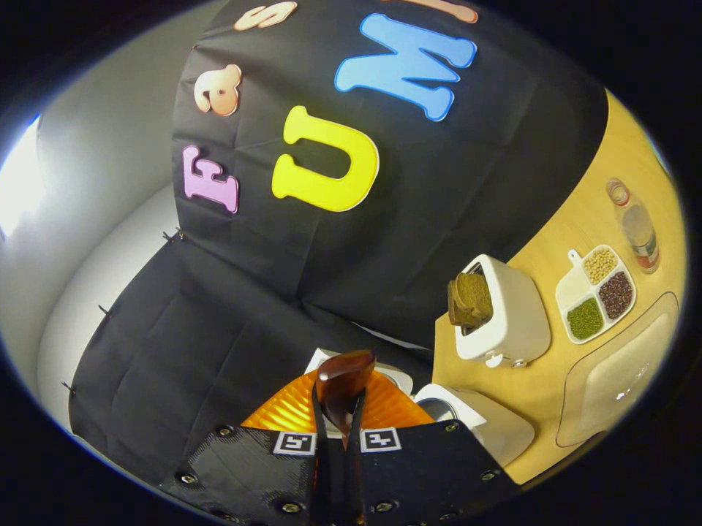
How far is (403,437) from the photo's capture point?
0.205ft

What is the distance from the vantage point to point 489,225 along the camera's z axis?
0.552 metres

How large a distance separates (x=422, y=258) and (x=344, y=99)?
551 millimetres

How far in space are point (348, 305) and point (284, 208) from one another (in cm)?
46.0

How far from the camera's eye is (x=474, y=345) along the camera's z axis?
353 mm

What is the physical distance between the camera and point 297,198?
2.235 feet

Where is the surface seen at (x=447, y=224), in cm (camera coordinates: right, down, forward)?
(26.1, -11.8, 59.8)

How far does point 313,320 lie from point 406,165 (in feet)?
2.341

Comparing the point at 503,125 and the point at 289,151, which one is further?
the point at 289,151

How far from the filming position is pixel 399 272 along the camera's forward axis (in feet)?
2.448

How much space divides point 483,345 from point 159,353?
1.333m

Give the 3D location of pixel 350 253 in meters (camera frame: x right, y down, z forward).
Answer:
(-0.001, -0.036, 0.757)

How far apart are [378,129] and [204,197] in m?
0.678

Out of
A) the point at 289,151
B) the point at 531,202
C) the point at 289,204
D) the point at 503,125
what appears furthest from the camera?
the point at 289,204

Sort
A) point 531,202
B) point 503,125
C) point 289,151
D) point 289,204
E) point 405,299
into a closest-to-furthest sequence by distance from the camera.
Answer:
point 503,125 < point 531,202 < point 289,151 < point 289,204 < point 405,299

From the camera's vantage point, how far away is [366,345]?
925 mm

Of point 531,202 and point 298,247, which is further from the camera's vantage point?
point 298,247

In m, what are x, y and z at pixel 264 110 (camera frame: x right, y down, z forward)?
(-0.240, -0.504, 0.515)

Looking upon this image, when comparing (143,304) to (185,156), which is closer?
(185,156)

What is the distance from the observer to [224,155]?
64.1 centimetres

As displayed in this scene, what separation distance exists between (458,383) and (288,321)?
2.228 ft

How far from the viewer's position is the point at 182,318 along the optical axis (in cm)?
93.7

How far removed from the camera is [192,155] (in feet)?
2.141
